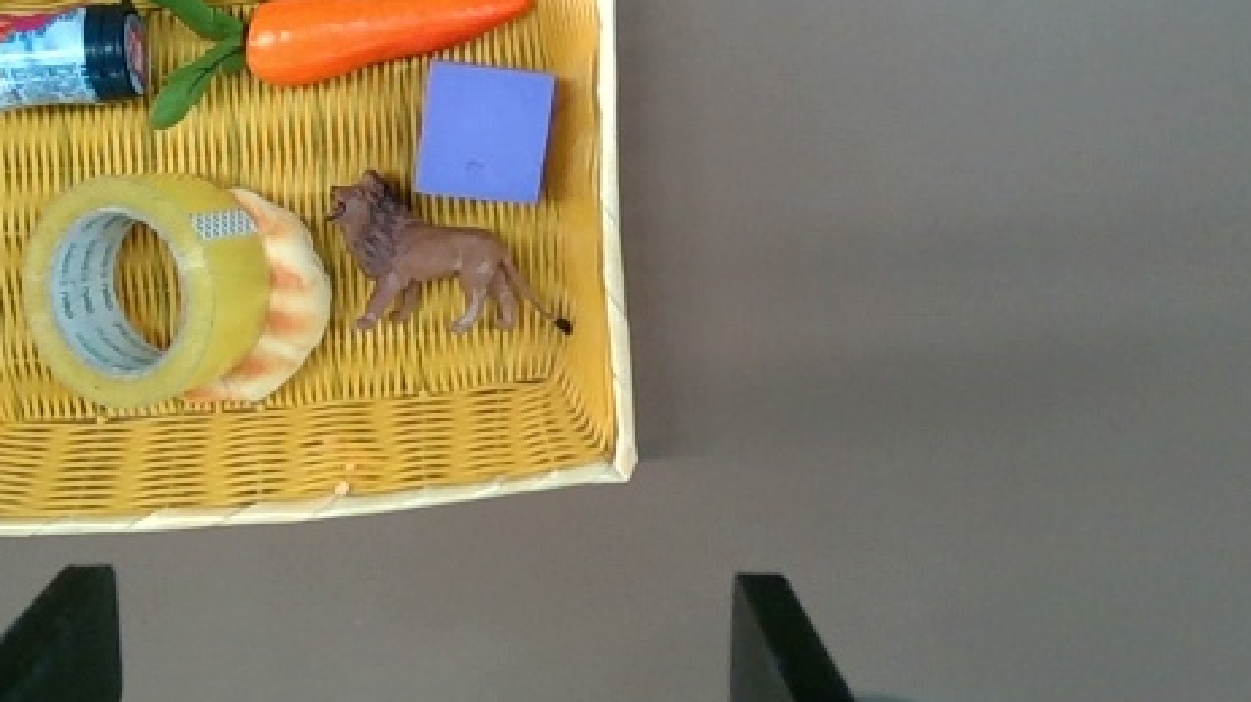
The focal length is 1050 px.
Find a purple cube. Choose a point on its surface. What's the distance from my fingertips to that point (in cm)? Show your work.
Where the fingertips would meet: pixel (435, 597), depth ≈ 16.4 cm
Purple cube: pixel (487, 117), depth ≈ 49.3 cm
Forward = object depth - fingertip depth = 49.3 - 16.4 = 32.9 cm
Right of the fingertips ≈ 0.3 cm
Down from the fingertips ≈ -10.7 cm
Distance = √(forward² + right² + down²) = √(32.9² + 0.3² + (-10.7)²) = 34.6 cm
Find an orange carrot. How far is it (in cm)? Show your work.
Location: (301, 39)
Edges: (243, 44), (486, 31)
Span in pixels = √((486 - 243)² + (44 - 31)²) = 243 px
True span ≈ 12.0 cm
Depth = focal length · true span / span in pixels = 1050 · 12.0 / 243 = 51.9 cm
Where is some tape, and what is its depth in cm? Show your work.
Location: (93, 346)
Edges: (26, 298), (269, 283)
Span in pixels = √((269 - 26)² + (298 - 283)²) = 243 px
True span ≈ 11.9 cm
Depth = focal length · true span / span in pixels = 1050 · 11.9 / 243 = 51.4 cm
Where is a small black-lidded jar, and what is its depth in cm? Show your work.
Location: (85, 52)
Edges: (48, 13), (56, 105)
Span in pixels = √((56 - 48)² + (105 - 13)²) = 92 px
True span ≈ 4.3 cm
Depth = focal length · true span / span in pixels = 1050 · 4.3 / 92 = 49.1 cm
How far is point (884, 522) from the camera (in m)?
0.594
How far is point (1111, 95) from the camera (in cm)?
56.1
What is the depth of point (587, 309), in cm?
52.8
